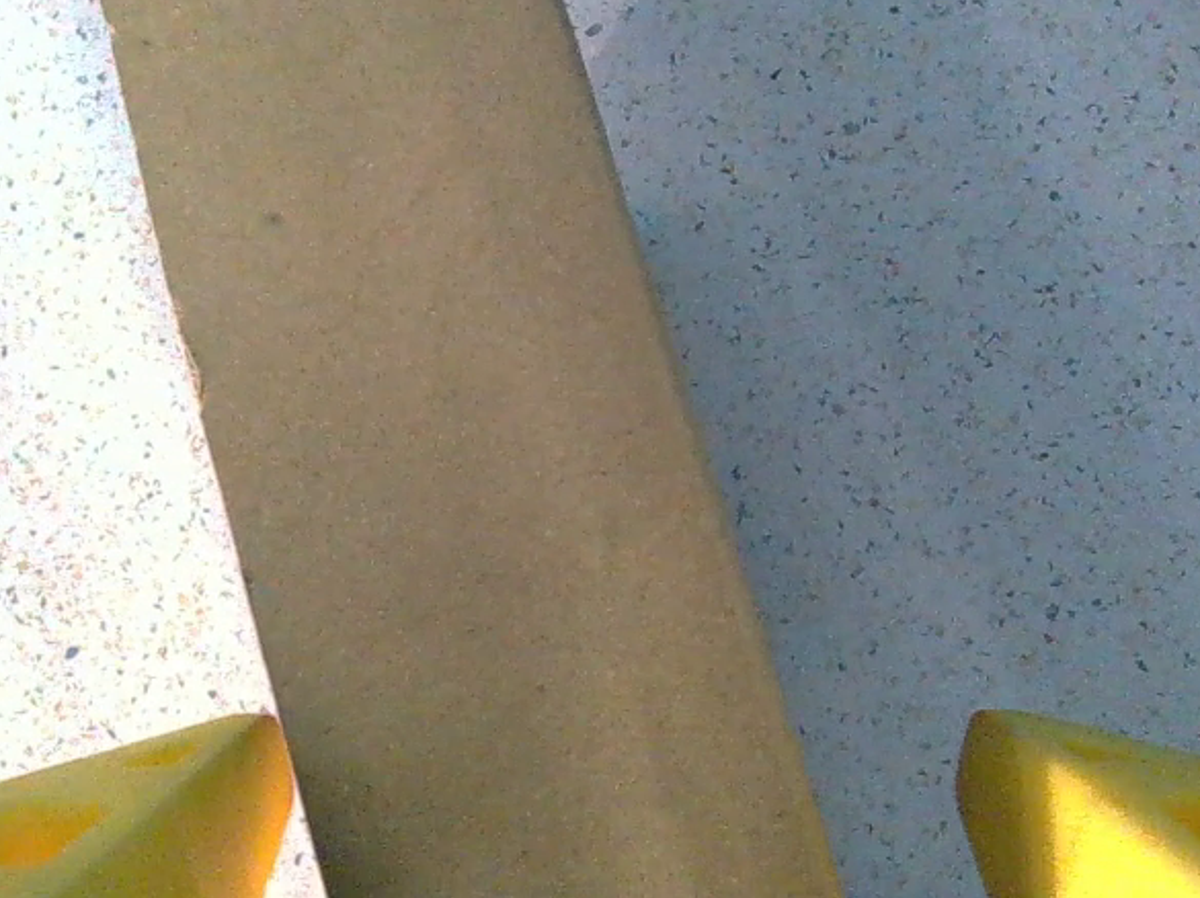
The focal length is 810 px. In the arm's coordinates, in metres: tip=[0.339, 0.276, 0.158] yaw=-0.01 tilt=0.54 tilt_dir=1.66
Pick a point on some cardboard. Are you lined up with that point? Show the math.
Cardboard: pixel (528, 691)
Going straight down, the gripper lands at: (622, 753)
Error right in the picture ≈ -0.008 m
Error up in the picture ≈ 0.010 m
Picture right, in the arm's axes = (cos(yaw), sin(yaw)) = (cos(-0.01), sin(-0.01)) = (1.000, -0.010)
Picture up, in the arm's axes = (-sin(yaw), cos(yaw)) = (0.010, 1.000)
Move = error right × picture right + error up × picture up = -0.008 × (1.000, -0.010) + 0.010 × (0.010, 1.000) = (-0.008, 0.010) m
Goal = tip + move = (0.339, 0.276) + (-0.008, 0.010) = (0.331, 0.286) m
Length of the move = √((-0.008)² + 0.010²) = 0.013 m
Lined up (within 0.02 m)? 0.013 < 0.02, so yes
